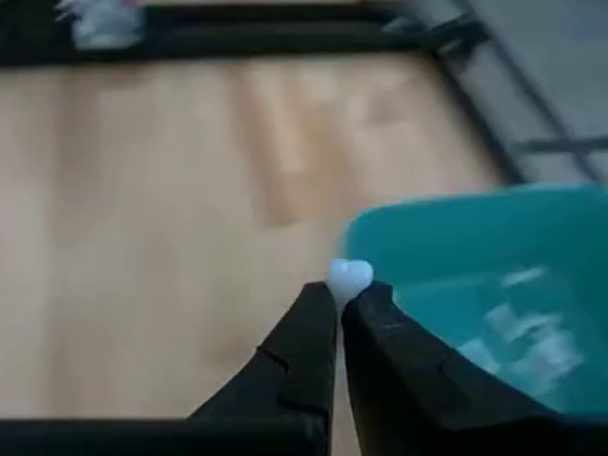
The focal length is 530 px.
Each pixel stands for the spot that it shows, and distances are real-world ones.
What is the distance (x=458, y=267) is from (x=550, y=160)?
162.6 cm

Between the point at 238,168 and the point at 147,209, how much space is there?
79 millimetres

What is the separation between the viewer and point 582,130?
1929 millimetres

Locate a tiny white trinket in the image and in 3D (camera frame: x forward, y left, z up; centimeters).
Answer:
[350,277], at (10.3, -0.9, -1.0)

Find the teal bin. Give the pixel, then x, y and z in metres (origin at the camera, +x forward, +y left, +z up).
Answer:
(545, 243), at (0.370, -0.169, -0.011)

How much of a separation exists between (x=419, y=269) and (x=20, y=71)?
1.223 ft

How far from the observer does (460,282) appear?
1.213ft

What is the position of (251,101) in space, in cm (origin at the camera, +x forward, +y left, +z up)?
(46.8, 4.7, 11.3)

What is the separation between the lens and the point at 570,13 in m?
2.523

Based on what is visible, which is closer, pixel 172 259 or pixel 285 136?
pixel 172 259

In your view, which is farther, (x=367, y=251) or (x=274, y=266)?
(x=274, y=266)

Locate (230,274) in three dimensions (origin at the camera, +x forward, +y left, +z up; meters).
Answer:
(0.354, 0.050, -0.031)

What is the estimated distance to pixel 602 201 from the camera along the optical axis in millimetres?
340

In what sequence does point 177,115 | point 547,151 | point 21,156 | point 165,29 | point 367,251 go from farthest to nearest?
point 547,151, point 165,29, point 177,115, point 21,156, point 367,251

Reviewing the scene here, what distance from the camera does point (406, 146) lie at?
459 mm

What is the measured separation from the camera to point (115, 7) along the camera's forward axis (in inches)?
18.07

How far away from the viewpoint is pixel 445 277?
0.367 meters

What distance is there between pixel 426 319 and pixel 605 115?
2.042 meters

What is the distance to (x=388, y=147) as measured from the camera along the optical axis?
0.455 meters
